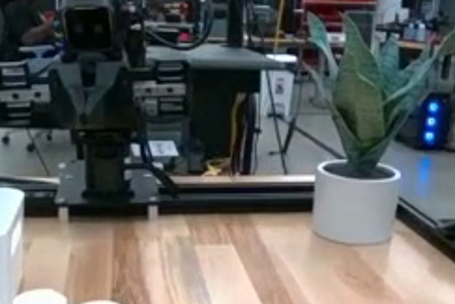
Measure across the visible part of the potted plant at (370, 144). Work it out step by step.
Physical size ≈ 21.6 cm
Opposite edges: (360, 243), (382, 43)
Size in the image = √((382 - 360)² + (243 - 43)²) = 201 px
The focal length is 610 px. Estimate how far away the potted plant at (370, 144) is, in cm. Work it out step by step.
Distance = focal length · physical size / size in the image = 610 · 21.6 / 201 = 65.6 cm
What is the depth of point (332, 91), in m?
0.658
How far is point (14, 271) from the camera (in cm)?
51.2
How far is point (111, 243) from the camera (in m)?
0.668
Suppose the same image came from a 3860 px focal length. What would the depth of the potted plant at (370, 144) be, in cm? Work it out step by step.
Distance = focal length · physical size / size in the image = 3860 · 21.6 / 201 = 414.8 cm
